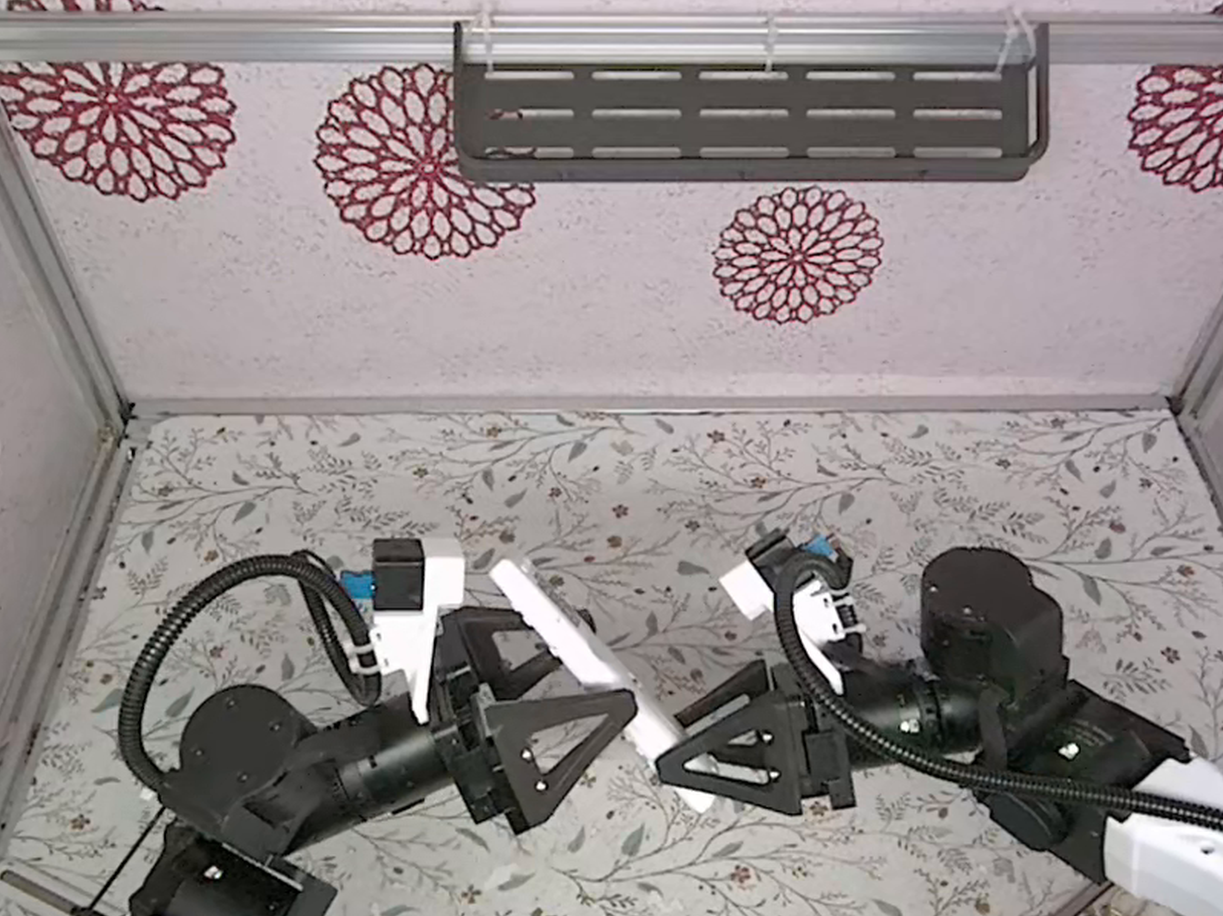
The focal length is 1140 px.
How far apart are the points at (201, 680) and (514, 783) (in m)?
0.552
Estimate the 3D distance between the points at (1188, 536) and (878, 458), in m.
0.309
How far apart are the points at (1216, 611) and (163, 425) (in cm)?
108.2
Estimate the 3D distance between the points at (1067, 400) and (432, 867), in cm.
85.2
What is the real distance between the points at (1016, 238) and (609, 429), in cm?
45.3
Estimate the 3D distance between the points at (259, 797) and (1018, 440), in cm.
93.3
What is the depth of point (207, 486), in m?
1.170
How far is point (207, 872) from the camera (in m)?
0.585
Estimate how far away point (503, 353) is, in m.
1.236
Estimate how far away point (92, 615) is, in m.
1.079
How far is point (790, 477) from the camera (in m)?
1.176
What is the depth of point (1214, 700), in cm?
100.8
